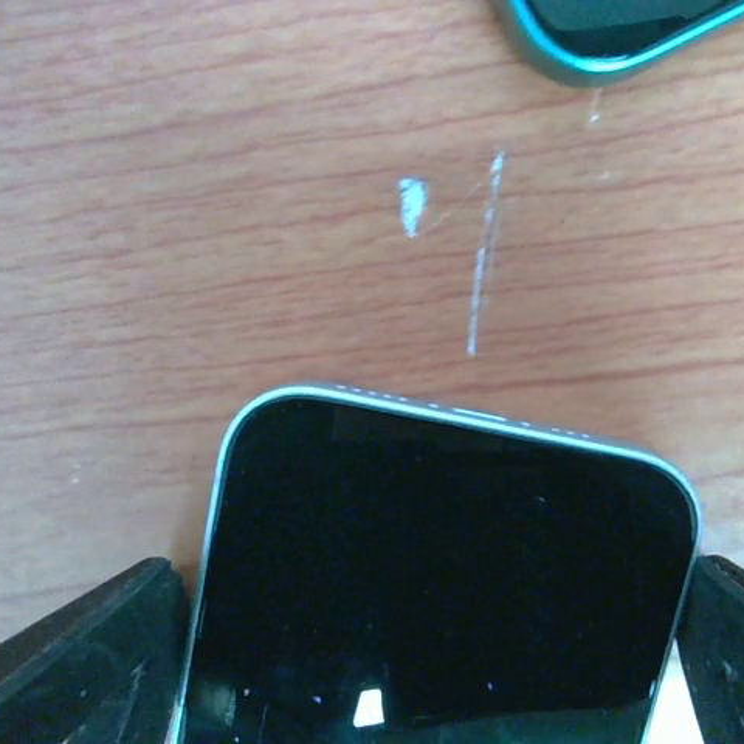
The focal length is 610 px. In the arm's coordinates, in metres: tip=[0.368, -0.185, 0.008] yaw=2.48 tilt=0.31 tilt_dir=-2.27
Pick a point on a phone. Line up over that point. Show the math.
Phone: pixel (425, 572)
Where the gripper would land: (431, 595)
Error right in the picture ≈ 0.000 m
Error up in the picture ≈ 0.005 m
Picture right, in the arm's axes = (cos(yaw), sin(yaw)) = (cos(2.48), sin(2.48)) = (-0.789, 0.614)
Picture up, in the arm's axes = (-sin(yaw), cos(yaw)) = (-0.614, -0.789)
Move = error right × picture right + error up × picture up = 0.000 × (-0.789, 0.614) + 0.005 × (-0.614, -0.789) = (-0.003, -0.004) m
Target = tip + move = (0.368, -0.185) + (-0.003, -0.004) = (0.365, -0.189) m
Length of the move = √((-0.003)² + (-0.004)²) = 0.005 m
Lined up before the move (within 0.02 m)? 0.005 < 0.02, so yes
